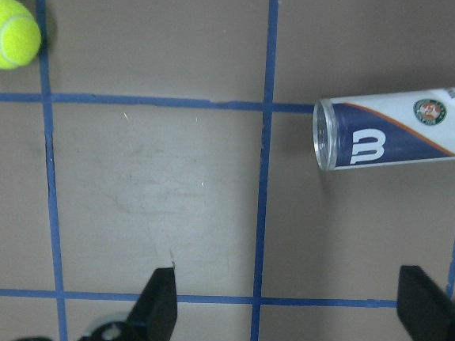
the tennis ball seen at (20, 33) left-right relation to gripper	left
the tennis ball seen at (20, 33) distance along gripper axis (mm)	212
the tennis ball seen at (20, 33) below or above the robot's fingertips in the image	above
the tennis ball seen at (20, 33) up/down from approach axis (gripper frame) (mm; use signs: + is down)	-140
